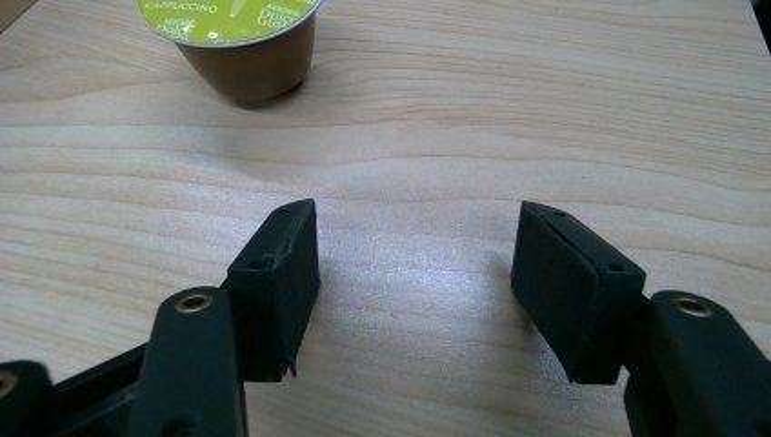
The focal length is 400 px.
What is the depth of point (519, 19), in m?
0.17
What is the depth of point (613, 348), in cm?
6.8
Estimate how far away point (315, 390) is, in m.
0.09
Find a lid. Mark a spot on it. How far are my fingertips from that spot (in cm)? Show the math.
Where the fingertips would meet: at (416, 241), depth ≈ 11.2 cm
Lid: at (204, 22), depth ≈ 10.5 cm
Ahead = object depth − fingertip depth = 10.5 − 11.2 = -0.7 cm
Right of the fingertips ≈ -5.7 cm
Down from the fingertips ≈ -5.9 cm
Straight-line distance = √(ahead² + right² + down²) = √((-0.7)² + (-5.7)² + (-5.9)²) = 8.2 cm
